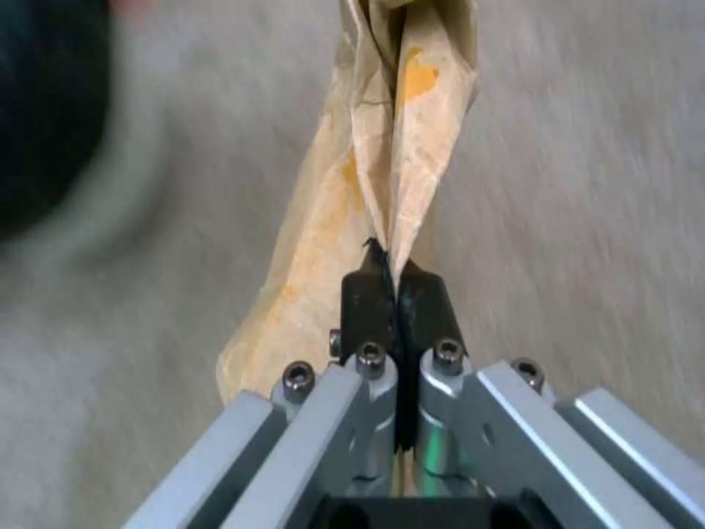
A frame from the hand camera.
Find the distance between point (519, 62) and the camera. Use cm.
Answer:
roughly 48.3 centimeters
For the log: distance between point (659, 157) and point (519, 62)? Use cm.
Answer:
roughly 18.5 centimeters
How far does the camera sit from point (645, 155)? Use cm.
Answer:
roughly 40.3 centimeters
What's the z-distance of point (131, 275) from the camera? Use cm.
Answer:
roughly 40.0 centimeters
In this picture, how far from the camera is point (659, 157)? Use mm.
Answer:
roughly 400 millimeters
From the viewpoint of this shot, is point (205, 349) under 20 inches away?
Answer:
yep
